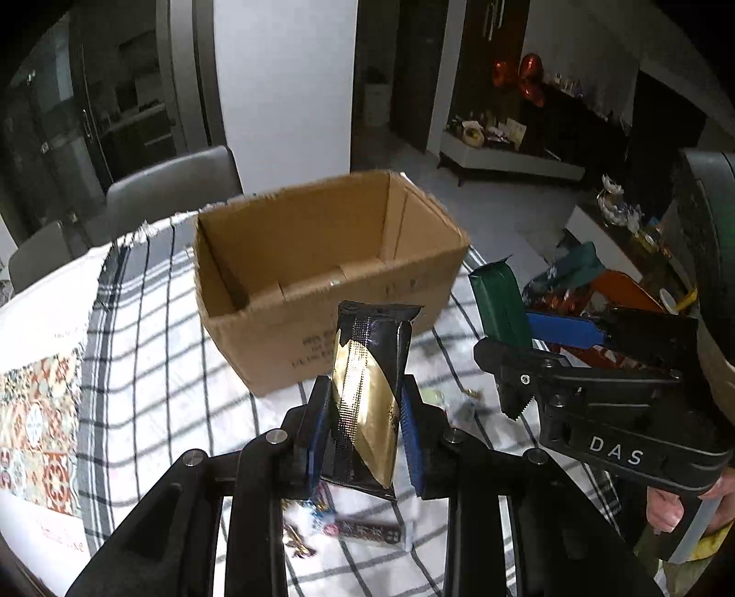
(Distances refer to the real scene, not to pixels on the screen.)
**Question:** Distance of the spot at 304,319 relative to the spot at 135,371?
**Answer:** 29 cm

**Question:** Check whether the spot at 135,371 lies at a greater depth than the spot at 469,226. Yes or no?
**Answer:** No

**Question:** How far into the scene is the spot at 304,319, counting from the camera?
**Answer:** 21 cm

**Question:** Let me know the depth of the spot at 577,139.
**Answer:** 205 cm

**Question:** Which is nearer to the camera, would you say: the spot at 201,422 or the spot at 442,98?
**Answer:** The spot at 201,422

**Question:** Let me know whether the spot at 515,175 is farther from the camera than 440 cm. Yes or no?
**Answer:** No

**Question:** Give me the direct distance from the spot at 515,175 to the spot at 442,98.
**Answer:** 108 cm

